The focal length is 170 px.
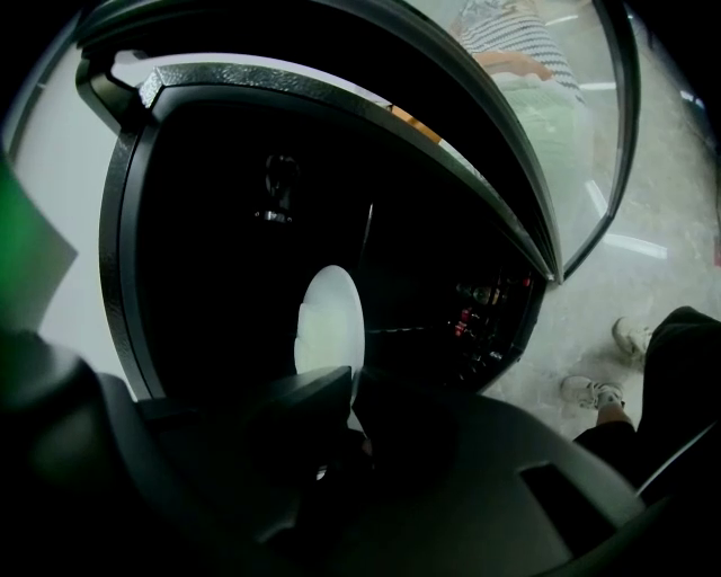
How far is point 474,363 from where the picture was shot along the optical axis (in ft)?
1.44

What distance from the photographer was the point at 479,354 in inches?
17.44

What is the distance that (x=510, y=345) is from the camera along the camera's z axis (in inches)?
21.67

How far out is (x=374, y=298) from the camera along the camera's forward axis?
19.62 inches

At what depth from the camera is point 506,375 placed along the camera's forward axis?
60.9 centimetres

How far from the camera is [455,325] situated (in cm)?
59.1

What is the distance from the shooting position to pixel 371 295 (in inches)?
19.33
